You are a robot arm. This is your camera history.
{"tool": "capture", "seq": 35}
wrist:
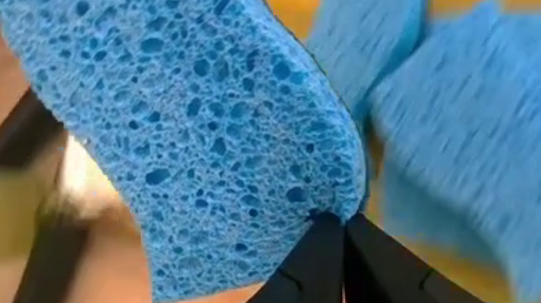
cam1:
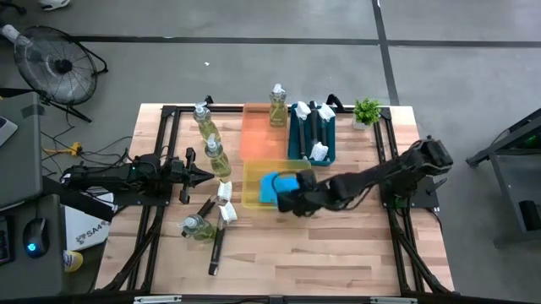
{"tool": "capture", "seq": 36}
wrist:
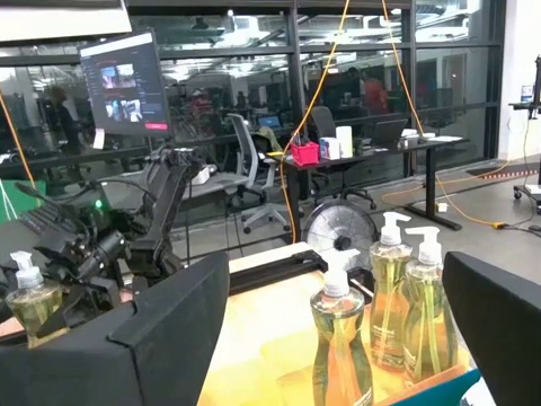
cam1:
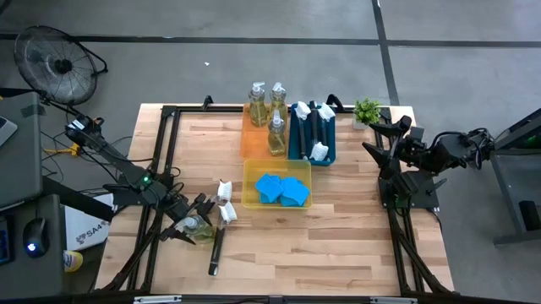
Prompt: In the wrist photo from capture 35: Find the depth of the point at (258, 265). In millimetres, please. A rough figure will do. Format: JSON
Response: {"result_mm": 115}

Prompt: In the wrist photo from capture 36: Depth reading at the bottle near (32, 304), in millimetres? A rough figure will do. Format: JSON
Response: {"result_mm": 514}

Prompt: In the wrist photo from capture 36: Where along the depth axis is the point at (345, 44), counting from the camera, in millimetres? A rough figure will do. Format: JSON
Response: {"result_mm": 4137}

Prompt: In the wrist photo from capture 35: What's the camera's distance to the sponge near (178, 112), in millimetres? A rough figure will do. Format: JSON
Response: {"result_mm": 111}

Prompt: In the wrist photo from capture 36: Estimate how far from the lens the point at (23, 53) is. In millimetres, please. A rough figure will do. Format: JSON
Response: {"result_mm": 3414}

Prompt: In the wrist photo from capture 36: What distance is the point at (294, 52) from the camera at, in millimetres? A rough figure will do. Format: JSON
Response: {"result_mm": 3793}

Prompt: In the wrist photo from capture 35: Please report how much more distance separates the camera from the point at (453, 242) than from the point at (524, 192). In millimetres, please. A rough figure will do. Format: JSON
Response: {"result_mm": 28}

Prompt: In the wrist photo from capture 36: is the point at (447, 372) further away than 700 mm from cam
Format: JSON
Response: {"result": false}

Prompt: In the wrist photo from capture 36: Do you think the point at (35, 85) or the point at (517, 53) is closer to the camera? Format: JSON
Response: {"result": "point at (35, 85)"}

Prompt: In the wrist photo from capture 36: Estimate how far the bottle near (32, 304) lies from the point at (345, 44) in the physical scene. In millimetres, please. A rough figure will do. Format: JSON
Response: {"result_mm": 4288}

